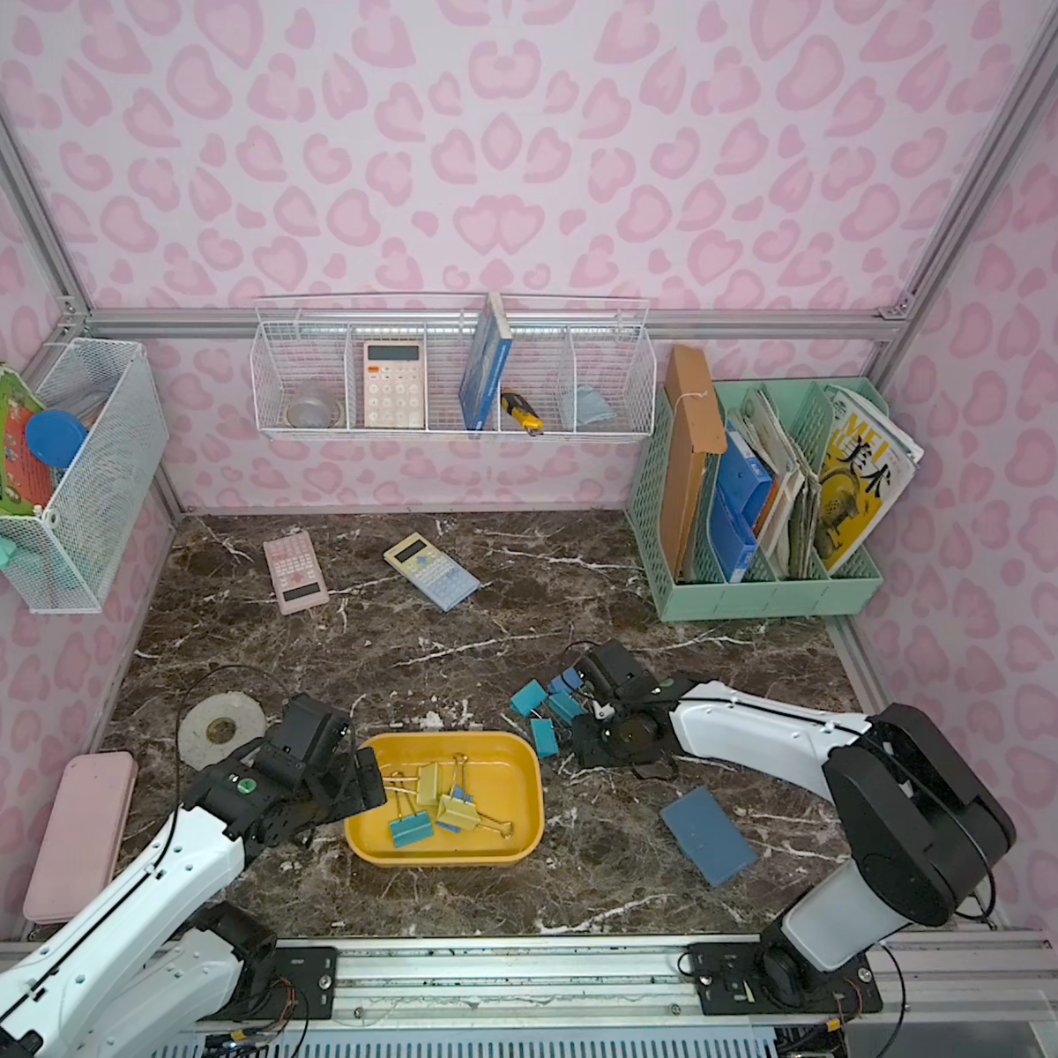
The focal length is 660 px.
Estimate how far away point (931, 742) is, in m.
0.484
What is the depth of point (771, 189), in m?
0.859
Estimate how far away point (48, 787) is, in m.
0.877
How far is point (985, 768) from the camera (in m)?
0.865
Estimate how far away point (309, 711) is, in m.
0.632
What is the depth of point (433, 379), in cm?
102.9
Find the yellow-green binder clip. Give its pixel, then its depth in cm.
(427, 785), 88.4 cm
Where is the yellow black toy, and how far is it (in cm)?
(524, 413), 95.1 cm
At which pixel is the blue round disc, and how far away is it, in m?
(53, 435), 0.773 m
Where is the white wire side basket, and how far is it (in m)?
(67, 557), 0.744 m
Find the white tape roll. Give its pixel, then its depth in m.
(213, 726), 0.954 m
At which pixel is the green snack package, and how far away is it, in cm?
(0, 472), 71.1 cm
